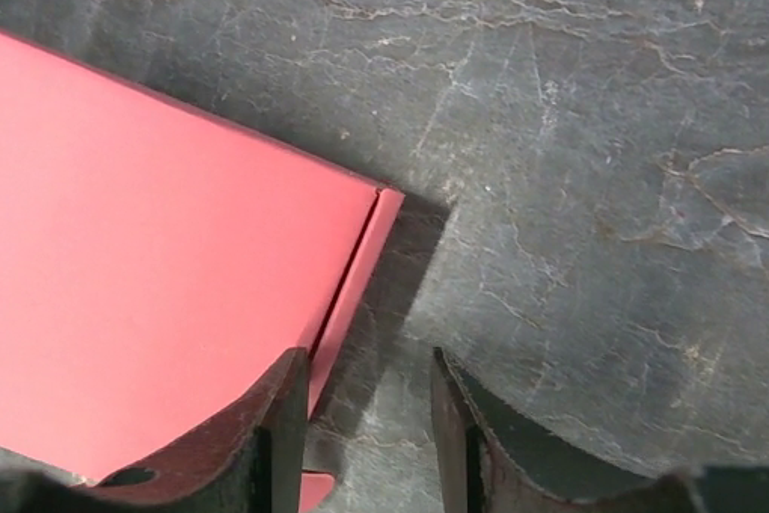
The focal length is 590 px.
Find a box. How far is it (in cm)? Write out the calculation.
Position in the image: (127, 249)
Opposite edges: (7, 447), (151, 92)
Size in the image = √((151 - 7)² + (447 - 92)²) = 383 px
Actual size ≈ 10.4 cm
Distance = focal length × actual size / size in the image = 590 × 10.4 / 383 = 16.0 cm
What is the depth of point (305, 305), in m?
0.15
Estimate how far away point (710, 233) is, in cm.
13.5
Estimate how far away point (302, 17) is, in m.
0.17
